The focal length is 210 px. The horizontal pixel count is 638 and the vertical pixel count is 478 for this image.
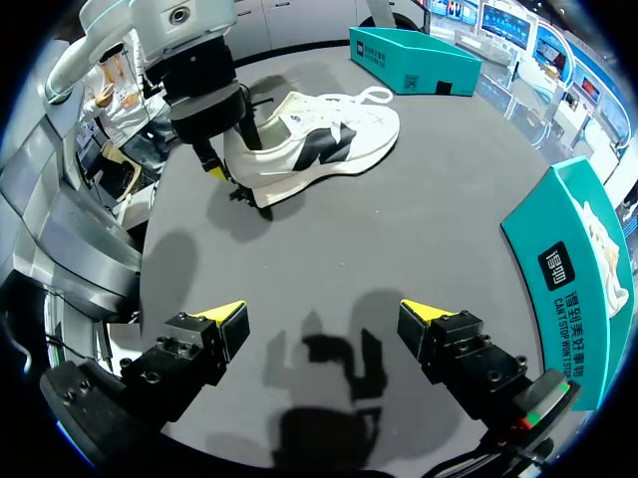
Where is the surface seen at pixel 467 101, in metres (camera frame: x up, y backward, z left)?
(0.380, -0.431, -0.425)

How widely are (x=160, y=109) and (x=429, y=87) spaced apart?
1181 millimetres

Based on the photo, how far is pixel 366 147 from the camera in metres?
0.291

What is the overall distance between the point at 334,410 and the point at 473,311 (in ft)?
0.670

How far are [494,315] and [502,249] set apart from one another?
0.333ft

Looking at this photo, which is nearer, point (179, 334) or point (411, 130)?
point (179, 334)

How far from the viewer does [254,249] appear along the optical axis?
0.901ft

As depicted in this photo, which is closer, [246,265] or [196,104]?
[196,104]

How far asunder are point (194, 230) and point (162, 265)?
0.086m

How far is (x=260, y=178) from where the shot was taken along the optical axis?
0.882 feet

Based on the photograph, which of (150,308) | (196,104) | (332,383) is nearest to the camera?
(196,104)

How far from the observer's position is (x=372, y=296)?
23.2 centimetres

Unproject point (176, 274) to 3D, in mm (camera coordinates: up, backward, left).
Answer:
(-70, -265, 227)

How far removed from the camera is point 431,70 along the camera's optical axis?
0.372 m

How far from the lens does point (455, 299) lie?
8.43 inches

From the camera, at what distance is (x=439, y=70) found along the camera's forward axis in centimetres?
37.1

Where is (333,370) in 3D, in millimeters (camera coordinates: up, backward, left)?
(-156, -194, -11)

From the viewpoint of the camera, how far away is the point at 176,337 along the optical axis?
62 millimetres

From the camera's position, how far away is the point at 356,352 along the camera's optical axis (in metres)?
0.203

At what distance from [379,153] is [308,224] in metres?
0.157

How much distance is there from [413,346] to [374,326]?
13.5 centimetres

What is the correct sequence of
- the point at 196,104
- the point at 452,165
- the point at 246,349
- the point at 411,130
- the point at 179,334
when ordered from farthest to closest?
the point at 411,130 > the point at 452,165 > the point at 246,349 > the point at 196,104 > the point at 179,334

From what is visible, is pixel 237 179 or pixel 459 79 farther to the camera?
pixel 459 79
